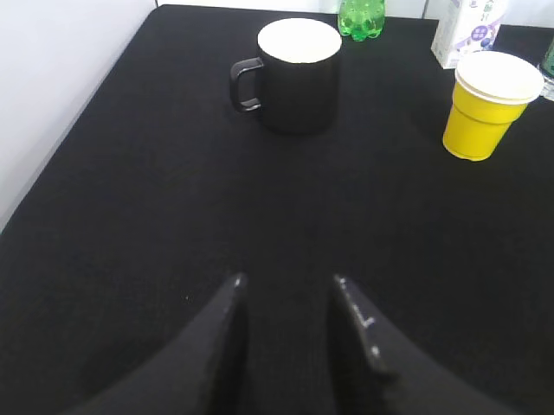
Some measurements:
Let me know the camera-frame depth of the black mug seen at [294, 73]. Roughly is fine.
Its depth is about 39 centimeters.
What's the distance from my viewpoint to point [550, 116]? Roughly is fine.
Its depth is about 46 centimeters.
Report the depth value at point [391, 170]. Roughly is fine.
Roughly 40 centimeters from the viewpoint.
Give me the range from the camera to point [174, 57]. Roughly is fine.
Its depth is about 53 centimeters.
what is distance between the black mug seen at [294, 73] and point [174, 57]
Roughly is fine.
That's roughly 21 centimeters.
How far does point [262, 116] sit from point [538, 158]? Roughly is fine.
Straight line: 27 centimeters.
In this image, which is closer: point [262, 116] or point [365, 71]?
Should be point [262, 116].
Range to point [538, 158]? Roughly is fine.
Maybe 41 centimeters.
